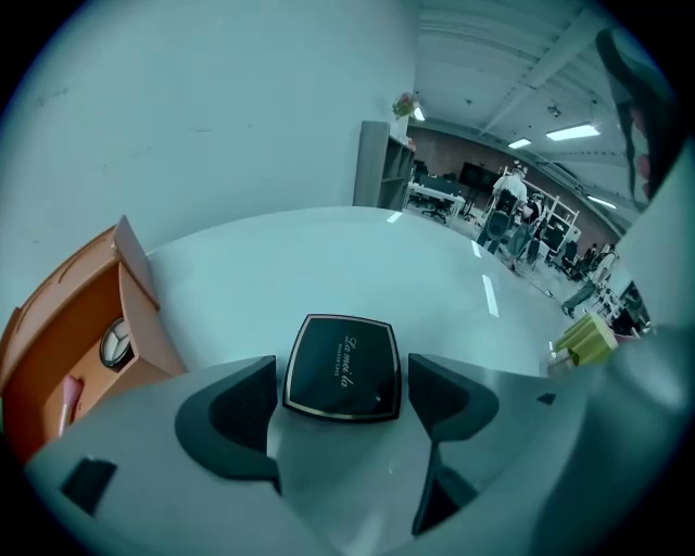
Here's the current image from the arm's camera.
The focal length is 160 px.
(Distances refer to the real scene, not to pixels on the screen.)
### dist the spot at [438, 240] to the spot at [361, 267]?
141 millimeters

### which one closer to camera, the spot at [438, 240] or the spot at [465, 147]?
The spot at [438, 240]

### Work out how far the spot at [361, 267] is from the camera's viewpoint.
186 millimeters

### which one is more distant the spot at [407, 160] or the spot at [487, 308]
The spot at [407, 160]

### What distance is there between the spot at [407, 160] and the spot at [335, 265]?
1300 millimeters

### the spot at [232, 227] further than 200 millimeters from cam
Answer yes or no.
Yes

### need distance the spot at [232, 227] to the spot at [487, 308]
386 millimeters

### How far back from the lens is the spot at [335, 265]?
185 millimeters

